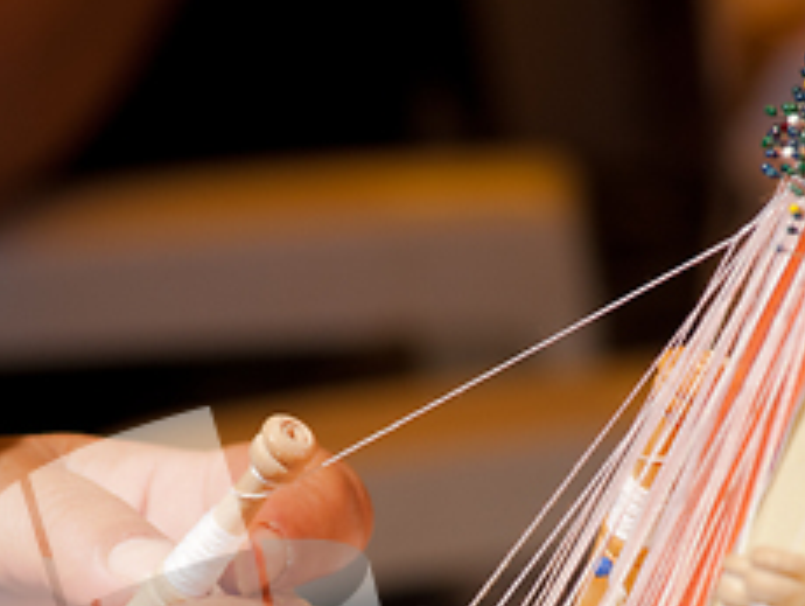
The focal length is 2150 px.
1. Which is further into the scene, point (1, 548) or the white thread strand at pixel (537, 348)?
Point (1, 548)
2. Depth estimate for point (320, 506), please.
46.8 cm
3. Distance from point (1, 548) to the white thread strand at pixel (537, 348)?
16.1 cm
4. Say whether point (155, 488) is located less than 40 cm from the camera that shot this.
Nope
